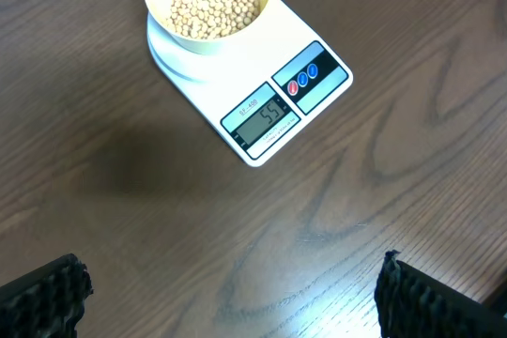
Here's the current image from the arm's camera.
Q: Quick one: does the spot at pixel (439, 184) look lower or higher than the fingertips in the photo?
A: In the photo, the spot at pixel (439, 184) appears higher than the fingertips.
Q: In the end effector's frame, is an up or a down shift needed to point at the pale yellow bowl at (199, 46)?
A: Move the gripper up.
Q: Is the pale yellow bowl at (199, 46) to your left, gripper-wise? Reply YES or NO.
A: YES.
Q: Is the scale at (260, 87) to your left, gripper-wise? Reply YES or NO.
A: NO.
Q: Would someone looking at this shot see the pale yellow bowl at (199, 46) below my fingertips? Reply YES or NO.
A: NO.
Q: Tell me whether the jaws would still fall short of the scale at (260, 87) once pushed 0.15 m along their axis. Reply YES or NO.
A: YES.
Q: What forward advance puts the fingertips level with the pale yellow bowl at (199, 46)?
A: Around 9.2 in forward.
